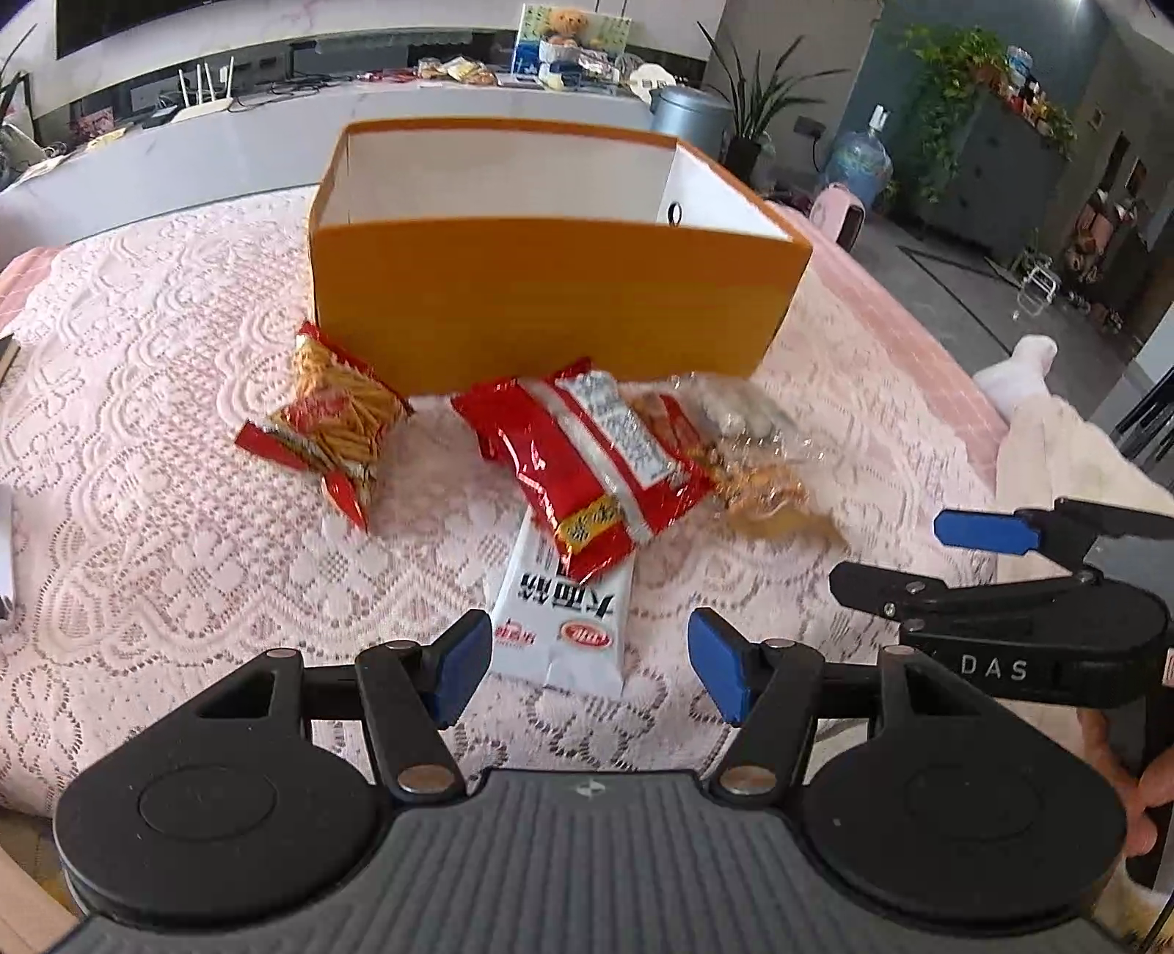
width of the red-ended pack near (605, 485) (centimeters) ... 6.7
Euclidean distance the red-ended pack near (605, 485) to the orange box near (475, 249) (centimeters) ... 13.1
the red-ended pack near (605, 485) size along longest axis (centimeters) ... 10.2
